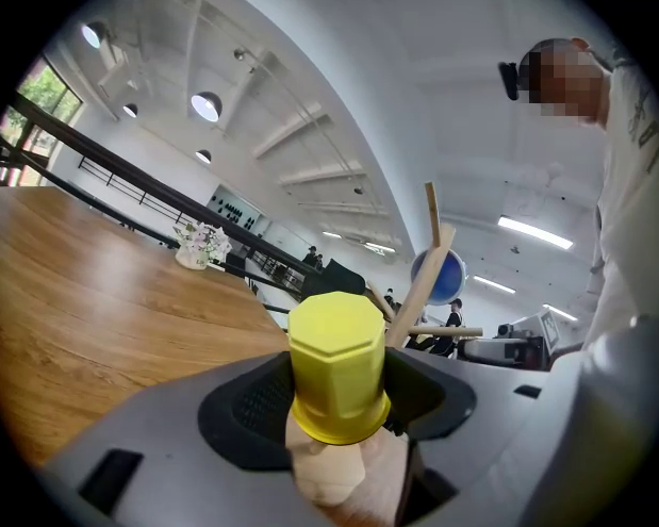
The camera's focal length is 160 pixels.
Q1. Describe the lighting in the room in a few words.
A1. Bright, with daylight and ceiling lights.

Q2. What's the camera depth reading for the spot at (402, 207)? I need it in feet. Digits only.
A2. 6.6

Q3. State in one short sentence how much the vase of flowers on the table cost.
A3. I can't tell the price of the vase of flowers from the photo.

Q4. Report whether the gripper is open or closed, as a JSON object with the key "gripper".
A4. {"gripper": "open"}

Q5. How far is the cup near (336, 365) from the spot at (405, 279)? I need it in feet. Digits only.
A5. 20.7

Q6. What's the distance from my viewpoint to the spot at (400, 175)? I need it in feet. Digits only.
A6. 5.8

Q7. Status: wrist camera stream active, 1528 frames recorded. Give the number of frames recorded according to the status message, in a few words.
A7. 1528 frames

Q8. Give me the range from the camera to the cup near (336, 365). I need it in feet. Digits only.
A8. 0.2

